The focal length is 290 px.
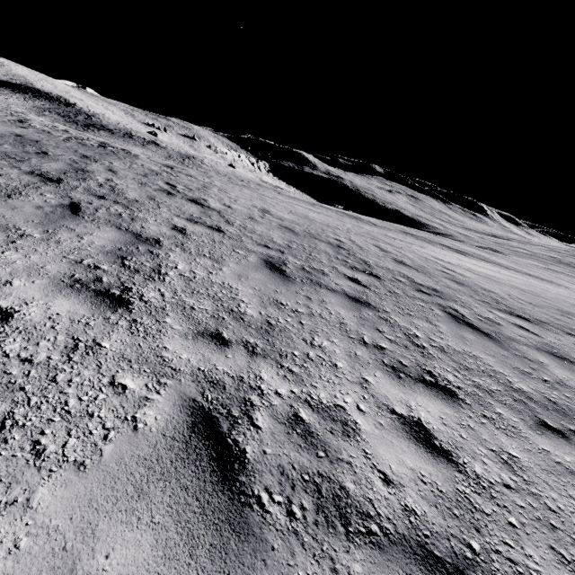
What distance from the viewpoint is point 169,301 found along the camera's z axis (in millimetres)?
3693

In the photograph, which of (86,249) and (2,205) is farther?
(2,205)

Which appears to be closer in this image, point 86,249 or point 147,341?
point 147,341

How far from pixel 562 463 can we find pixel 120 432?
415 cm

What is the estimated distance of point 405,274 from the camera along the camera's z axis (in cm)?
841

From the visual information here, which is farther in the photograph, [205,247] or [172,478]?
[205,247]

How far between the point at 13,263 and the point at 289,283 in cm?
385

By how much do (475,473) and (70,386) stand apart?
3.40 m

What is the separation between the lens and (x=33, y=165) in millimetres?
7734

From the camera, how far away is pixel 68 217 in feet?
17.1

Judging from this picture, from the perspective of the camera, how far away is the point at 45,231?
14.7ft

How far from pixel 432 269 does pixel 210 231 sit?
798 cm

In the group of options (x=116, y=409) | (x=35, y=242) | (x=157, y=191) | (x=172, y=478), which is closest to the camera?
(x=172, y=478)

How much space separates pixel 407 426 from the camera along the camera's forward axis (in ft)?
9.20

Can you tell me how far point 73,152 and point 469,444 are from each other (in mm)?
14334

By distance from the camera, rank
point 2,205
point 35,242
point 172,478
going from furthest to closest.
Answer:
point 2,205
point 35,242
point 172,478

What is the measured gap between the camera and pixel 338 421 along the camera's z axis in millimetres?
2609

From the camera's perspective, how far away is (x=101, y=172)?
9.25 meters

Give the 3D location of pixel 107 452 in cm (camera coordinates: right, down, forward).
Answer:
(-114, 105, 183)

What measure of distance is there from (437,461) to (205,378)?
7.15 ft

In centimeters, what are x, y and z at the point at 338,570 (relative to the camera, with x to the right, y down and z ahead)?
(28, 157, 159)

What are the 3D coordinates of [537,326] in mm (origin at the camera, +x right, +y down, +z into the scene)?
(6283, 981, 7219)

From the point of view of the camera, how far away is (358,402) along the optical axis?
2.94 metres
